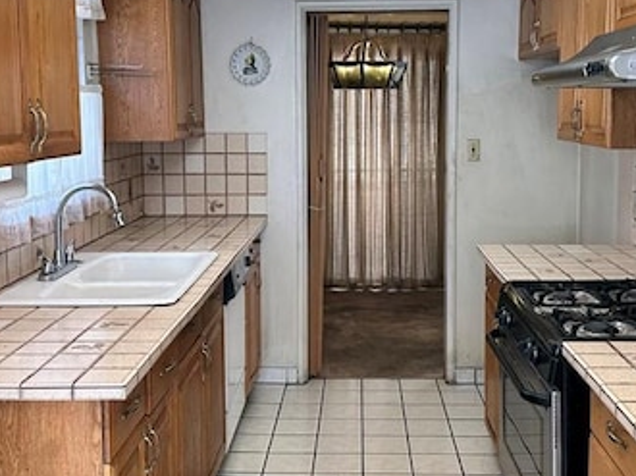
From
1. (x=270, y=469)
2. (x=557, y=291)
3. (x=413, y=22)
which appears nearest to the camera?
(x=557, y=291)

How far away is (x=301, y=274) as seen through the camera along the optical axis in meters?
4.53

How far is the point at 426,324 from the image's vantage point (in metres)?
5.80

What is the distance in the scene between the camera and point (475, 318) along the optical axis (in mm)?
4491

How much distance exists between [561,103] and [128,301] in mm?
2031

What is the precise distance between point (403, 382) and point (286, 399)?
704 millimetres

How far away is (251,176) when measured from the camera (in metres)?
4.43

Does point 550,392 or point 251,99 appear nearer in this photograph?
point 550,392

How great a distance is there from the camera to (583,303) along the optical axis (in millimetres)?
2582

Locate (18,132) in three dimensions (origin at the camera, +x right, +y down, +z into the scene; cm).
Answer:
(-74, -26, 203)

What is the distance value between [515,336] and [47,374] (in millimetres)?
1395

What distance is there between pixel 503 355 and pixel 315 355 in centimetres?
221

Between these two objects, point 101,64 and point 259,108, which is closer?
point 101,64

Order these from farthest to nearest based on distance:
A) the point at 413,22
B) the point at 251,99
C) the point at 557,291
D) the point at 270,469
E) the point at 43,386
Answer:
the point at 413,22
the point at 251,99
the point at 270,469
the point at 557,291
the point at 43,386

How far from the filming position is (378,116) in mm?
6554

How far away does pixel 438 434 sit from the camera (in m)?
3.84

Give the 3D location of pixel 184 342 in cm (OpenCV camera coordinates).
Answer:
(-42, 32, 260)

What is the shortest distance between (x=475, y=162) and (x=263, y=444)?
1835 millimetres

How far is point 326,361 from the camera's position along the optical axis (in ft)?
16.4

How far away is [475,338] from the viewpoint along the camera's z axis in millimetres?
4498

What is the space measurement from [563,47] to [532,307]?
133cm

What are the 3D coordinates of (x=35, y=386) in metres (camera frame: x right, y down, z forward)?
(-0.61, 0.32, 1.81)

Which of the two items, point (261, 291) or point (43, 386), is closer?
point (43, 386)
